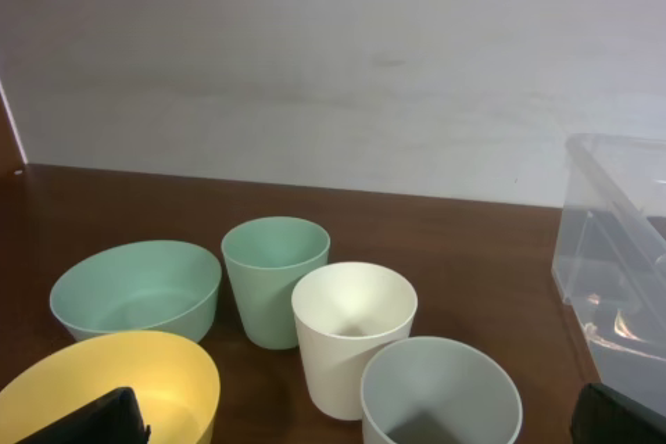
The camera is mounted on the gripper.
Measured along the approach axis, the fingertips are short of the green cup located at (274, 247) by 0.26 metres.
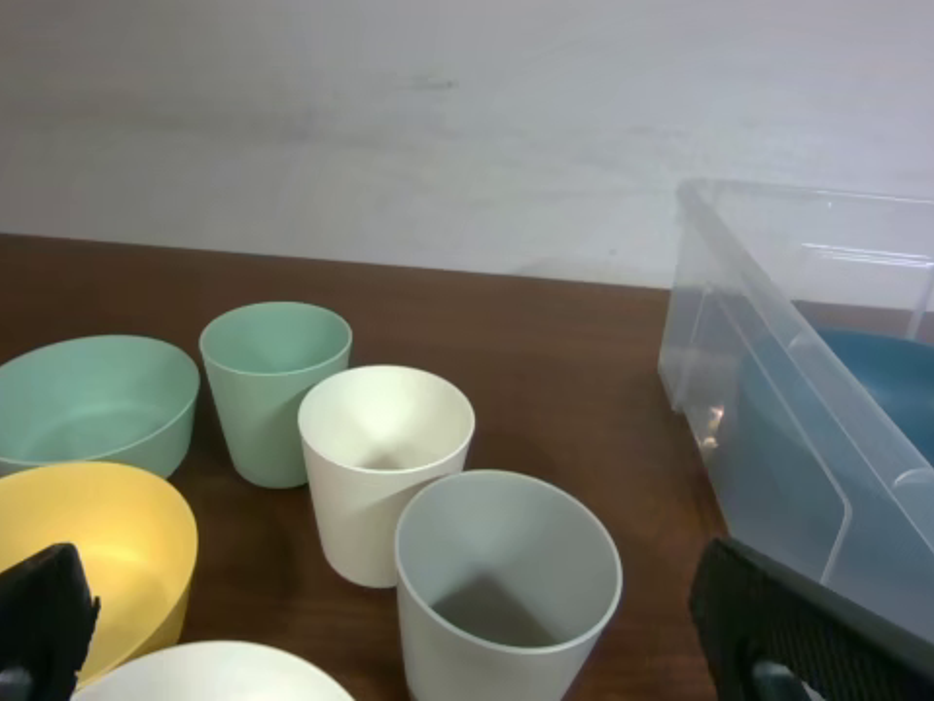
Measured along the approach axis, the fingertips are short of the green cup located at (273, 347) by 0.26 metres.
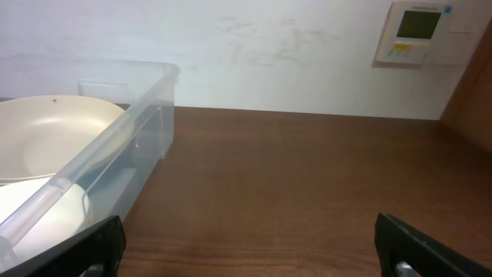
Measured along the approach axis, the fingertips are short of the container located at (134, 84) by 0.36 metres.
